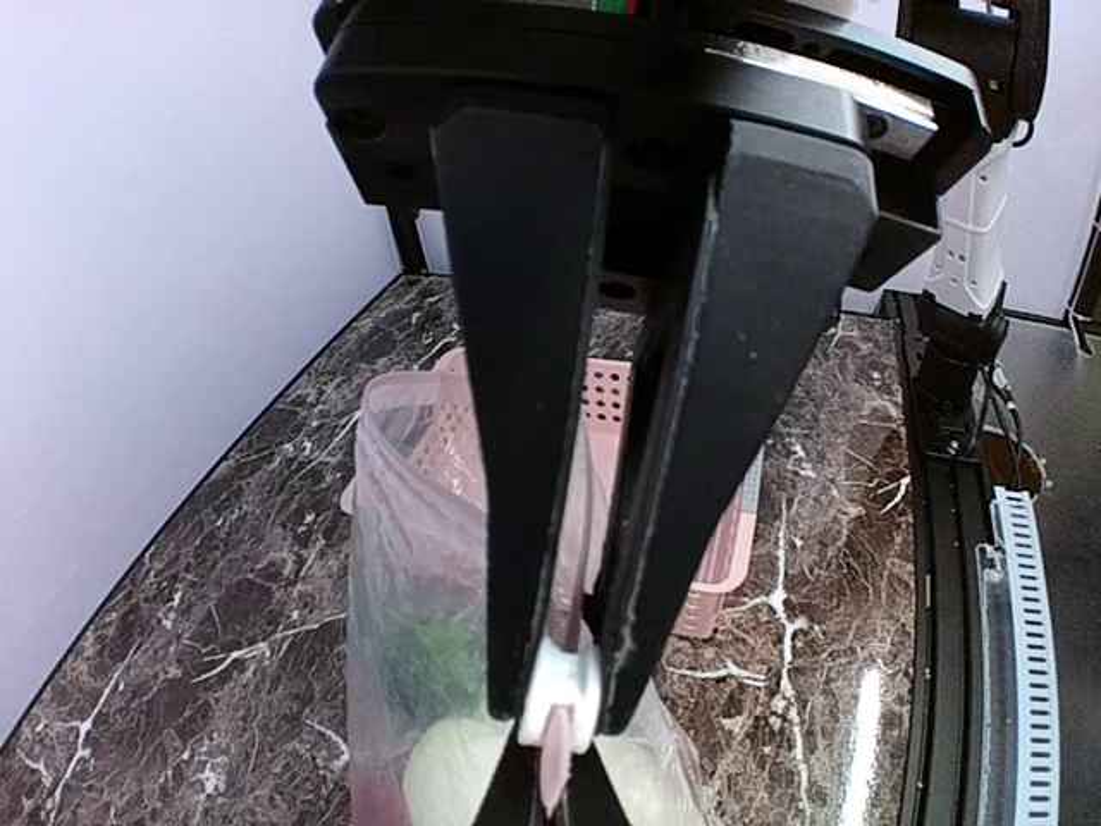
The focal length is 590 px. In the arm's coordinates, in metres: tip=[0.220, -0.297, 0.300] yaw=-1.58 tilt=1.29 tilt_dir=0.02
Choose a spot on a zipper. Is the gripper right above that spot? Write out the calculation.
Zipper: at (559, 708)
Spot straight below the gripper: (550, 728)
Offset right in the picture ~ 0.005 m
Offset up in the picture ~ -0.007 m (measured in the arm's xy plane; from this camera angle, the point appears above the landing spot)
Picture right, in the arm's axes = (cos(yaw), sin(yaw)) = (cos(-1.58), sin(-1.58)) = (-0.009, -1.000)
Picture up, in the arm's axes = (-sin(yaw), cos(yaw)) = (1.000, -0.009)
Move = offset right * picture right + offset up * picture up = 0.005 * (-0.009, -1.000) + (-0.007) * (1.000, -0.009) = (-0.007, -0.005) m
New position = tip + move = (0.220, -0.297) + (-0.007, -0.005) = (0.213, -0.302) m
Distance to move = sqrt((-0.007)**2 + (-0.005)**2) = 0.009 m
Lined up (within 0.02 m)? 0.009 < 0.02, so yes
